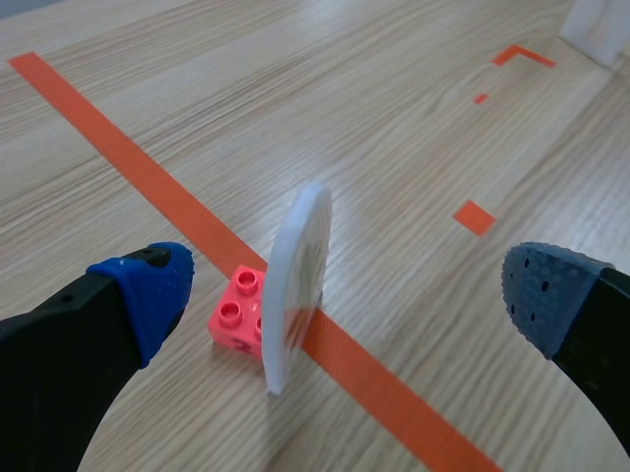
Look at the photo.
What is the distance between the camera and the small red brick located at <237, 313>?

16.2 cm

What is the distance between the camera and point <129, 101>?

26.3 cm

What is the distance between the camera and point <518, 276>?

10.5 cm

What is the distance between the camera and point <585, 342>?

8.4 cm

